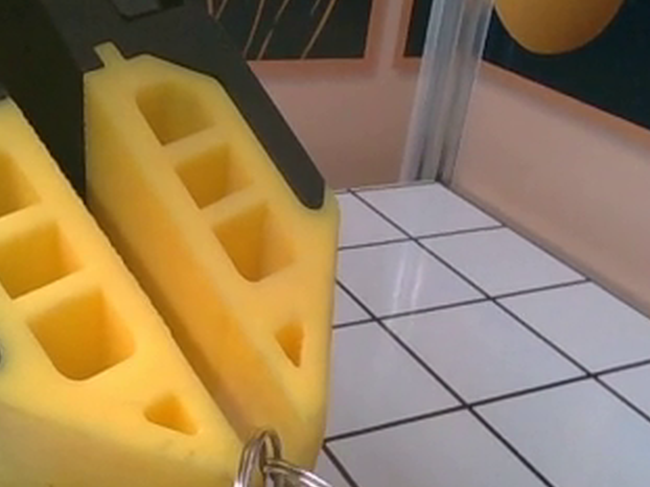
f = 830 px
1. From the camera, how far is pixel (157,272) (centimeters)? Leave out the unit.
11.7
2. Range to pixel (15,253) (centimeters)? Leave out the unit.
10.0
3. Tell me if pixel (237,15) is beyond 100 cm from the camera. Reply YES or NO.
NO
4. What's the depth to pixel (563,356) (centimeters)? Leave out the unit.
57.0
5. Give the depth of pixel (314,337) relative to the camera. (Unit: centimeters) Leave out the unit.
11.1
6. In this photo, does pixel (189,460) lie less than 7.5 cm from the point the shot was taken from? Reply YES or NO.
NO
